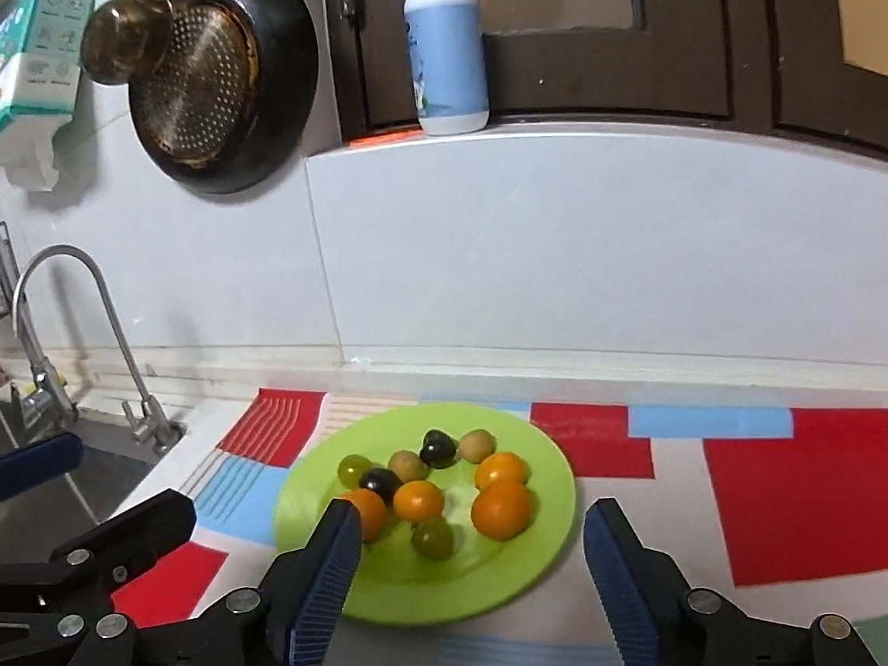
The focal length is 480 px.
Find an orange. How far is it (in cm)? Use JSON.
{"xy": [502, 509], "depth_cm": 29.5}
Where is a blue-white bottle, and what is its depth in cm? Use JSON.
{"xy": [442, 9], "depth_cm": 28.0}
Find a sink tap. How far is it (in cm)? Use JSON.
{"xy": [154, 428], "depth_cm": 44.5}
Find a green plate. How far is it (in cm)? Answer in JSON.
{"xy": [398, 585], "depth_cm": 27.7}
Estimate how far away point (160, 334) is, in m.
0.510
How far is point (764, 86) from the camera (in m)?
0.301
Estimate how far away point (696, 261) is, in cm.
34.3
